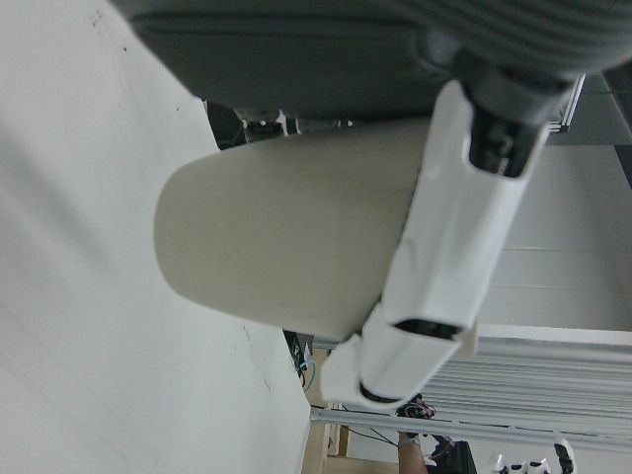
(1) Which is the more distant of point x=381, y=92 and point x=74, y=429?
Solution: point x=74, y=429
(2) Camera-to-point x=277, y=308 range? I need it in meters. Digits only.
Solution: 0.122
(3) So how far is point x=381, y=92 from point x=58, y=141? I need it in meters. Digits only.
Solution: 0.354
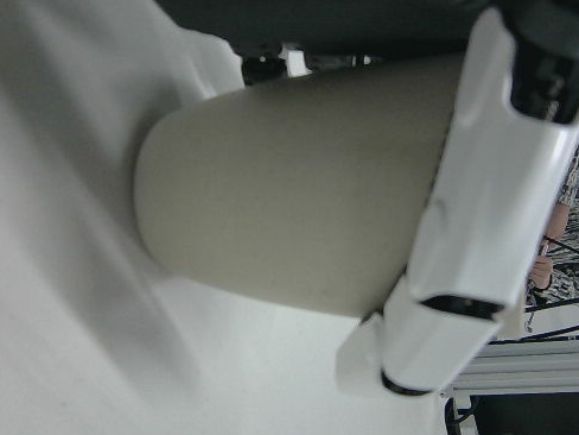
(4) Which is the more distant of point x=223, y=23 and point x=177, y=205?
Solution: point x=177, y=205
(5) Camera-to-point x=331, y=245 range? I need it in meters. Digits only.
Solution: 0.114
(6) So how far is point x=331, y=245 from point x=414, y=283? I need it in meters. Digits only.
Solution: 0.027
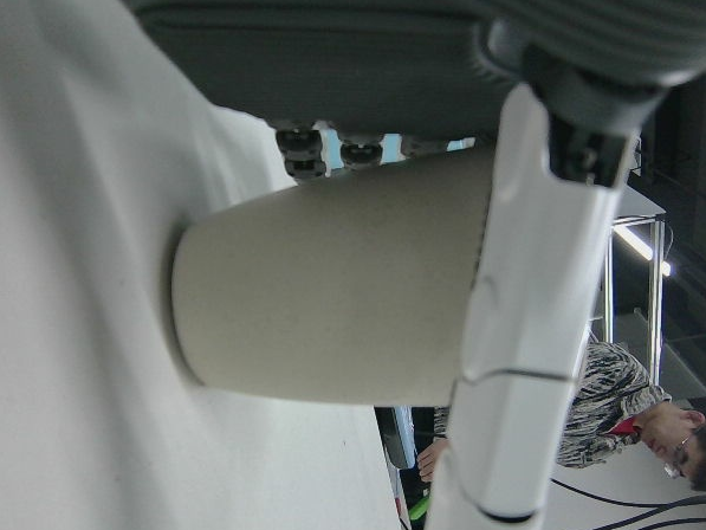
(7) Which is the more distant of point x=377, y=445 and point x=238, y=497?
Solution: point x=377, y=445
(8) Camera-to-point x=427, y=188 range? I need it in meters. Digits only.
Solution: 0.123
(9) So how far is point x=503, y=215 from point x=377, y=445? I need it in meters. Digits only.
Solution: 0.491
